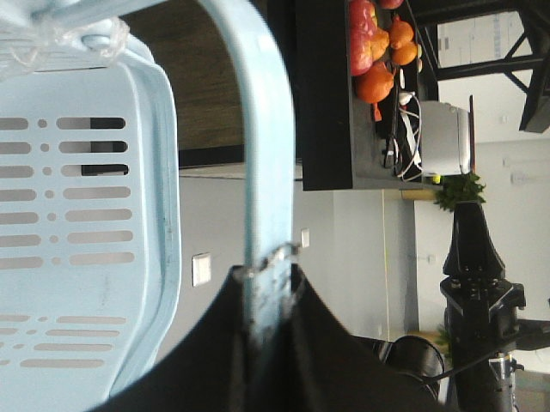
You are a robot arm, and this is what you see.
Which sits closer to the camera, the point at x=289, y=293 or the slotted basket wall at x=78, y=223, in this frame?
The point at x=289, y=293.
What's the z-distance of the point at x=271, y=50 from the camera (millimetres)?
98 millimetres.
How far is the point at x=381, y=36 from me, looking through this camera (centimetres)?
102 centimetres.
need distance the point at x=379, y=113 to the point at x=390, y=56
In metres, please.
0.40 metres.
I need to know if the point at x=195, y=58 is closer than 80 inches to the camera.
Yes.
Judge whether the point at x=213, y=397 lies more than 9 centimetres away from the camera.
No.
